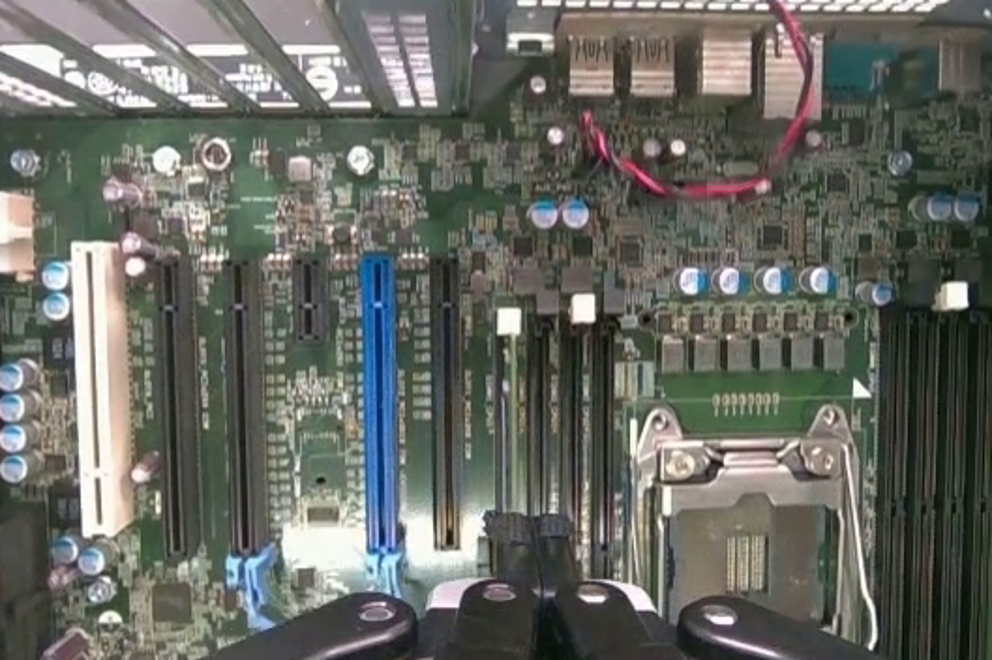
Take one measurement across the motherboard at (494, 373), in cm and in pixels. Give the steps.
Real size ~ 27.1 cm
Edge pixels: (18, 409), (878, 345)
Size in the image = sqrt((878 - 18)**2 + (409 - 345)**2) = 862 px
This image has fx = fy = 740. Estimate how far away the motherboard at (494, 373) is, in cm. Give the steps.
Depth = focal length * real size / size in the image = 740 * 27.1 / 862 = 23.3 cm
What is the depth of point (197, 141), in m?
0.226
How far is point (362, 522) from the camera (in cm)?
23.5
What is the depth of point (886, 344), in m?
0.240
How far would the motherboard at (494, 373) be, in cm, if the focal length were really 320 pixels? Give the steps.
Depth = focal length * real size / size in the image = 320 * 27.1 / 862 = 10.1 cm
